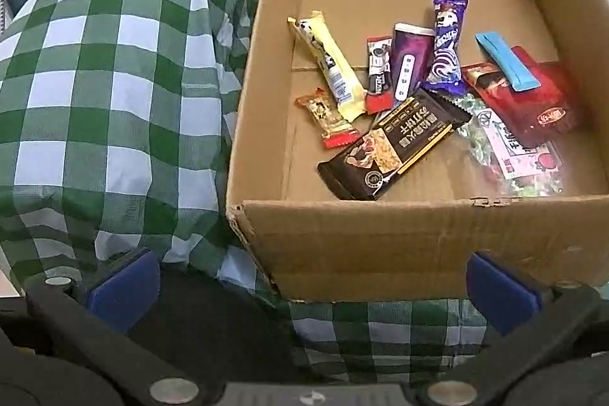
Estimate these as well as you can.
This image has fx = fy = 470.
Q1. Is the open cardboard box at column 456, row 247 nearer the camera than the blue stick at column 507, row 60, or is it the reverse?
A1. The open cardboard box.

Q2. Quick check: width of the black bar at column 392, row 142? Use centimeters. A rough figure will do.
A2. About 4 cm.

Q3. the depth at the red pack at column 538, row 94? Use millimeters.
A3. Roughly 366 mm.

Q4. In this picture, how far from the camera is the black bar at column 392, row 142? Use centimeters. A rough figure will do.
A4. Maybe 36 cm.

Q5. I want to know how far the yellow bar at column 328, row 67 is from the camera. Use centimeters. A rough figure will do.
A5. Maybe 41 cm.

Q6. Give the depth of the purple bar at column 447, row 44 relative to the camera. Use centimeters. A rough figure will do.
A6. The purple bar at column 447, row 44 sits about 41 cm away.

